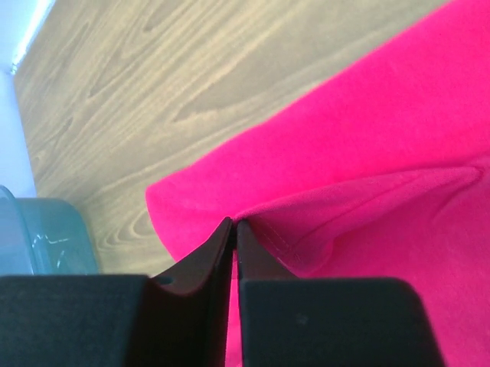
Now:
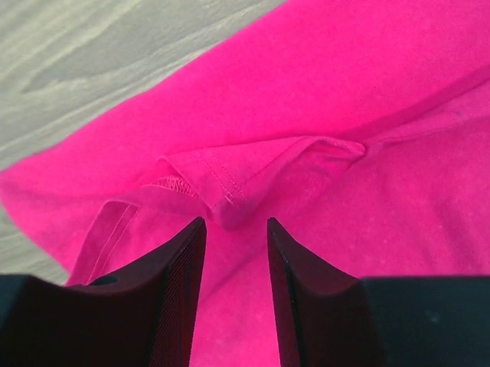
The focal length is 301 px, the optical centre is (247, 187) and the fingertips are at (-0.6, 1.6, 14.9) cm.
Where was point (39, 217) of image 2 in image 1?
[170, 226]
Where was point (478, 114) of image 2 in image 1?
out of view
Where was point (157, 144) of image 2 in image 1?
[267, 173]
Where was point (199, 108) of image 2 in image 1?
[309, 141]
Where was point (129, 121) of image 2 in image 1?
[243, 151]
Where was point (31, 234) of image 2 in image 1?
[164, 239]
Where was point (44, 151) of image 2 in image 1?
[179, 171]
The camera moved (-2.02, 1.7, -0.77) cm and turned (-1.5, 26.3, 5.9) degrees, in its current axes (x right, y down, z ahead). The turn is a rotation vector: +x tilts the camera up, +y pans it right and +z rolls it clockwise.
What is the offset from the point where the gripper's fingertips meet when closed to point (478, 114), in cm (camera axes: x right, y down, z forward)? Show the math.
Match in image 1: out of view, so can't triangulate
Estimated depth ≈ 14.6 cm
Right of the camera ≈ 11.4 cm
Down from the camera ≈ -3.6 cm
From the fingertips = (right, down, depth) - fingertips = (11.4, -3.6, 14.6) - (-0.6, 1.6, 14.9) = (12.0, -5.2, -0.3) cm
Would closing now pinch that exact spot? no
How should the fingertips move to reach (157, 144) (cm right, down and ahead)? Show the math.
Match in image 1: (267, 173)
Lens distortion: small
Without the rotation = (267, 173) rotated by (1.5, -26.3, -5.9) degrees = (120, 169)
Parallax in x = 120 - 157 = -37 px
Pixels from centre = 120 - 247 = -127 px
Depth = (focal length * move right - pixels from centre * move ahead) / parallax = (301 * (-2.02) - (-127) * (-0.77)) / (-37) = (-608.02 - 97.79) / (-37) = -705.81 / (-37) = 19.1 cm
Right of the camera = (x - centre x) * depth / focal length = (157 - 247) * 19.1 / 301 = -5.7 cm
Down from the camera = (y - centre y) * depth / focal length = (144 - 187) * 19.1 / 301 = -2.7 cm
From the fingertips = (right, down, depth) - fingertips = (-5.7, -2.7, 19.1) - (-0.6, 1.6, 14.9) = (-5.1, -4.3, 4.2) cm
Would closing now pinch that exact spot? no
